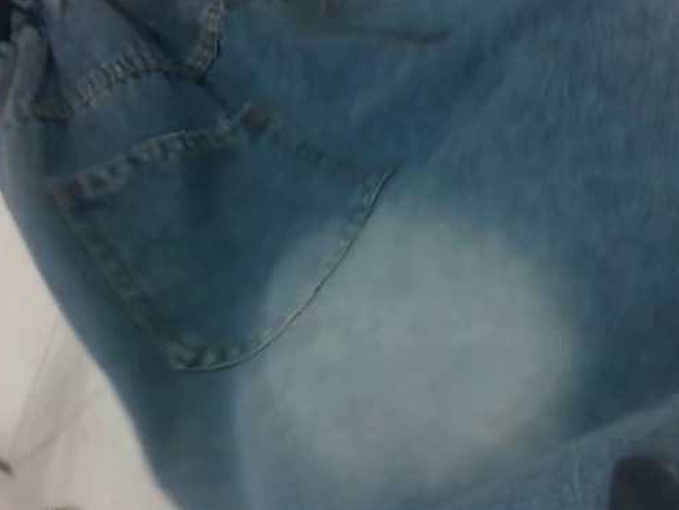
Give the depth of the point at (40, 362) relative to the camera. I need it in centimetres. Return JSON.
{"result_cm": 57.4}
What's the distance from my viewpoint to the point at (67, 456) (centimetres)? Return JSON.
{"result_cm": 52.1}
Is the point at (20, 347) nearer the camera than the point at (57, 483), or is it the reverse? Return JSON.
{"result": "point at (57, 483)"}
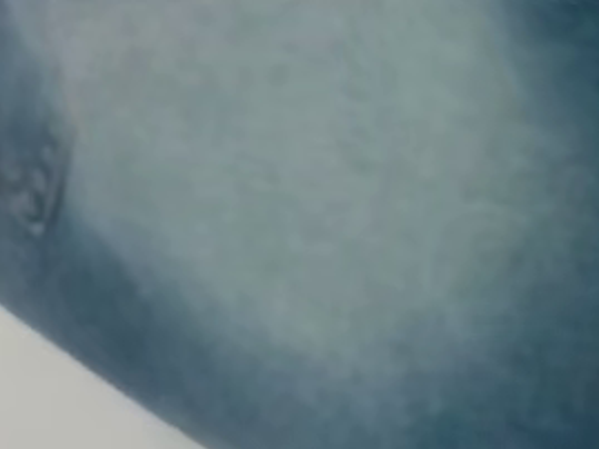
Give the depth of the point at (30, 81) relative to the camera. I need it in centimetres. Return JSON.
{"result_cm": 28.9}
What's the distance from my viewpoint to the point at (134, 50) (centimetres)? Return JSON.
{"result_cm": 23.4}
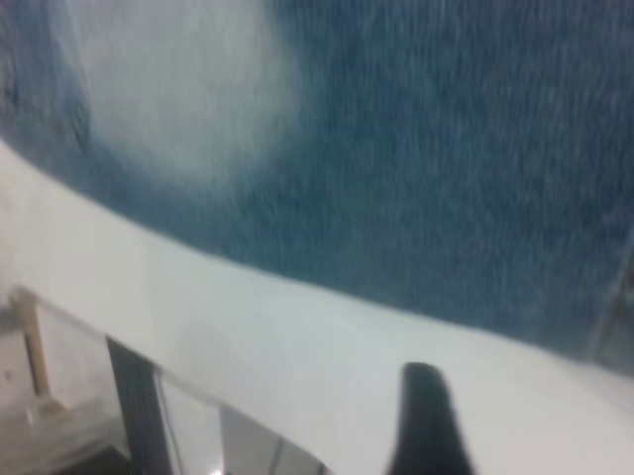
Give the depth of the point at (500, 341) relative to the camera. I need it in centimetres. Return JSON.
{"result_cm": 17.8}
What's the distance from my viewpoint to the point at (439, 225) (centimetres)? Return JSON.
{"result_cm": 17.4}
